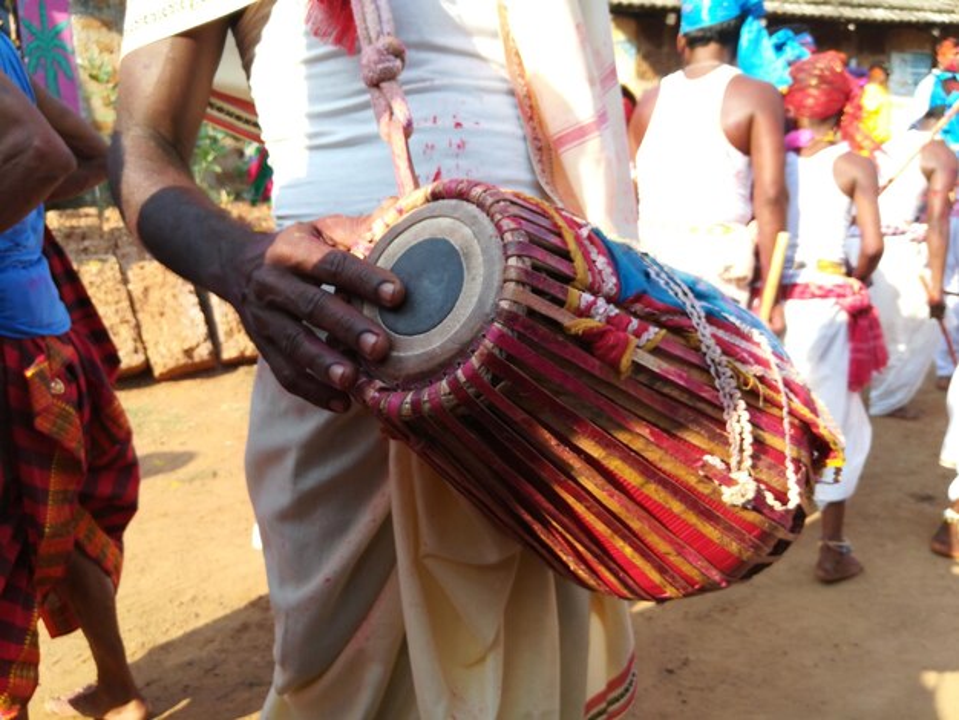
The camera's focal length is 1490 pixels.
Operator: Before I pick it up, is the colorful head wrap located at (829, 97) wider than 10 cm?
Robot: Yes.
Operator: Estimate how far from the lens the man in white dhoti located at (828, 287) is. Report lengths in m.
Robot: 4.645
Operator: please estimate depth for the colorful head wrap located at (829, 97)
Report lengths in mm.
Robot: 4645
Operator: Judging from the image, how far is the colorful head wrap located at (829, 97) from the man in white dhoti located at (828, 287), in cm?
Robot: 59.1
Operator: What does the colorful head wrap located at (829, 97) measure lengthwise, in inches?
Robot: 14.3
